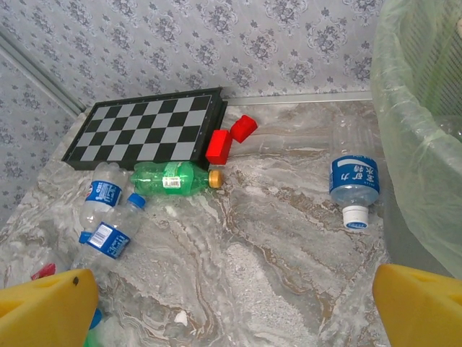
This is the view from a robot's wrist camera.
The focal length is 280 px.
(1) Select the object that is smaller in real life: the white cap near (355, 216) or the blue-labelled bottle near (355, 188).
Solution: The white cap
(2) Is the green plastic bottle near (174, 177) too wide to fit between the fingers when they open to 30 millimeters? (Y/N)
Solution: Y
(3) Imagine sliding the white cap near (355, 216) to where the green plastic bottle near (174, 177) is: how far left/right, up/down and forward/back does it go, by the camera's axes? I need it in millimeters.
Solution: Left by 250 millimeters, up by 47 millimeters, forward by 121 millimeters
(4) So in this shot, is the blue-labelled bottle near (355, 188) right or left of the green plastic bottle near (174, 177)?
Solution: Right
